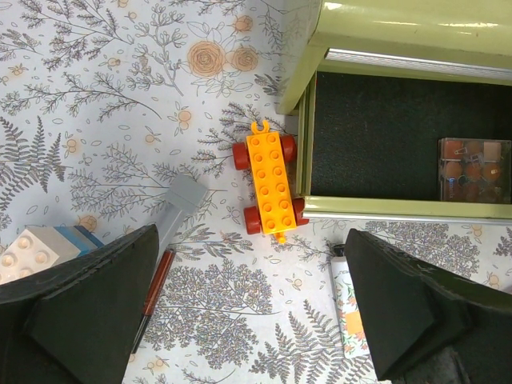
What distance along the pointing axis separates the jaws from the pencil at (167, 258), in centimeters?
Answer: 8.7 centimeters.
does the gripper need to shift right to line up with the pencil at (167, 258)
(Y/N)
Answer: N.
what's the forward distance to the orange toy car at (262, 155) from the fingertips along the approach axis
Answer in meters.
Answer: 0.157 meters.
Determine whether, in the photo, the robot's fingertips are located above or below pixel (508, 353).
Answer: Above.
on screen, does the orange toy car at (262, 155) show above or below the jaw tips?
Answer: Above.
